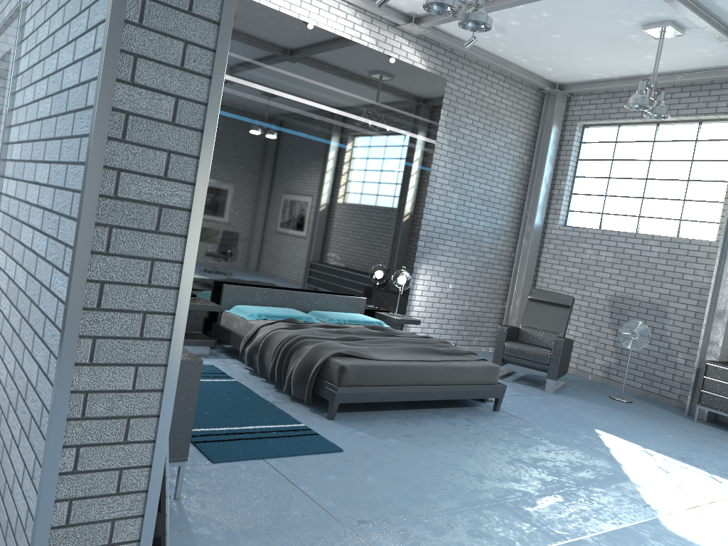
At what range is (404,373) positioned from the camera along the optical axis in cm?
506

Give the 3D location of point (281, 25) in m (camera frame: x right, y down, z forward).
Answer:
(-0.84, -2.54, 6.48)

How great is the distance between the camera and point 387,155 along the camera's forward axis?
7.54m

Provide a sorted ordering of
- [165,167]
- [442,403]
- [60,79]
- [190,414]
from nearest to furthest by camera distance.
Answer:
[165,167] < [60,79] < [190,414] < [442,403]

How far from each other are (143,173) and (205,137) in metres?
0.20

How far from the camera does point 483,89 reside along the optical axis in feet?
28.0

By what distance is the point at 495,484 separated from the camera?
3.92 meters

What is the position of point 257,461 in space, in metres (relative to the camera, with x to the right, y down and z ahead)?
(-0.62, 1.09, 3.64)

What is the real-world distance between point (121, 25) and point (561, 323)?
6.91m

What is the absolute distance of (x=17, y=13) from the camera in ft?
8.94

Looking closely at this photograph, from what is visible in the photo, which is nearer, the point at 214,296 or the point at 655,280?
the point at 214,296

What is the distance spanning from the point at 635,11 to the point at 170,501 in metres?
6.04

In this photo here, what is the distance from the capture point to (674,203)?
26.3 ft

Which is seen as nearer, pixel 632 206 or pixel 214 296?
pixel 214 296

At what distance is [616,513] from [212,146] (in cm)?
334

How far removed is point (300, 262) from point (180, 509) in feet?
14.1

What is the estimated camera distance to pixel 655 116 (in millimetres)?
6699

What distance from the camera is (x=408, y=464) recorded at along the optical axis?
401 centimetres

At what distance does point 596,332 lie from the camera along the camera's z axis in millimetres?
8471

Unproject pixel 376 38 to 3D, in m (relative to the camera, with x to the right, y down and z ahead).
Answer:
(0.15, -2.74, 7.37)

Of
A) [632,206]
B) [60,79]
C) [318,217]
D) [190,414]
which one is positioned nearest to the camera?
[60,79]

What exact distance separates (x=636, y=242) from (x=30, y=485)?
7.87 metres

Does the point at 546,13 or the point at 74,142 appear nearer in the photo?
the point at 74,142
